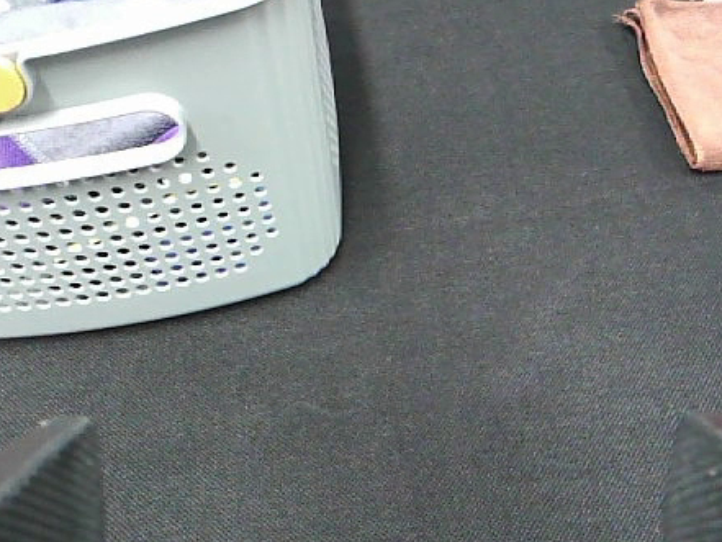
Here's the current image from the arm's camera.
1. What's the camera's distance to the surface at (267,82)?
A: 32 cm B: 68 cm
A
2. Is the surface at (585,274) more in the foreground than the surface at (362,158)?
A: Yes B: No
A
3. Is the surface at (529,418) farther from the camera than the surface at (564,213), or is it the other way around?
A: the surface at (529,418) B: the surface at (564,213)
B
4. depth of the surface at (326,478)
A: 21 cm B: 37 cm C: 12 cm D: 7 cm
B
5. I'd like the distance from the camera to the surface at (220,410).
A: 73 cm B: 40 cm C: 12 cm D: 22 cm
B
